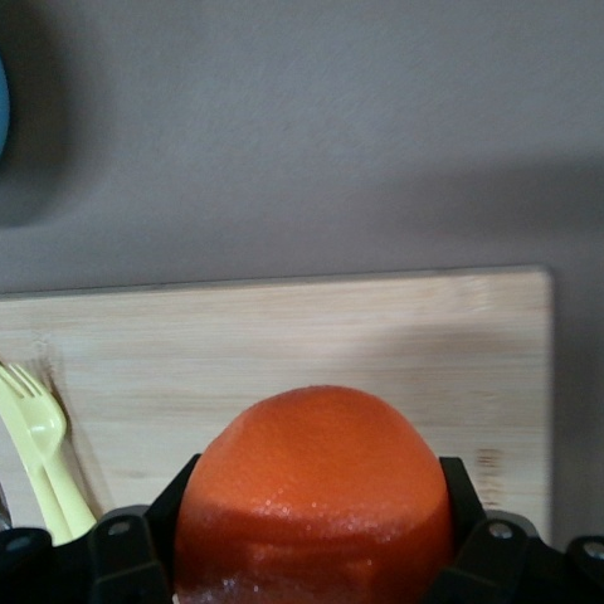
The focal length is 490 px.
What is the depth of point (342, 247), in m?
0.23
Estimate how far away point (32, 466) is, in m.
0.28
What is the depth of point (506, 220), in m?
0.21
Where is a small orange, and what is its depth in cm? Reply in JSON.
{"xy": [308, 497], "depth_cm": 10.8}
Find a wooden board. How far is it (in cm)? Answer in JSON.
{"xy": [330, 351], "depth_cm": 23.1}
